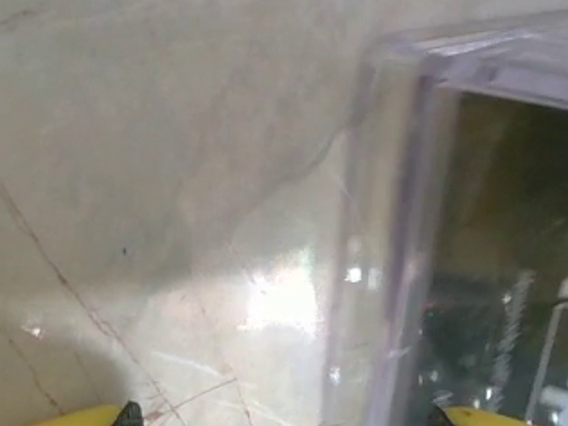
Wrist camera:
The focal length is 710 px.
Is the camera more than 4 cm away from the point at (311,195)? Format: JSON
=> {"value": true}
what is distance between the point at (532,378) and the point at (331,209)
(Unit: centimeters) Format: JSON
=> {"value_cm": 4.4}
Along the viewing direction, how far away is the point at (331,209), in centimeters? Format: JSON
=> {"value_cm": 10.8}
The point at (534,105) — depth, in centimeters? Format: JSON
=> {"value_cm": 10.3}
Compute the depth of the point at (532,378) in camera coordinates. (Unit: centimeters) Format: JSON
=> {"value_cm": 11.7}
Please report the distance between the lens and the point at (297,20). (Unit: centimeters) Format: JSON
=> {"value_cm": 8.9}
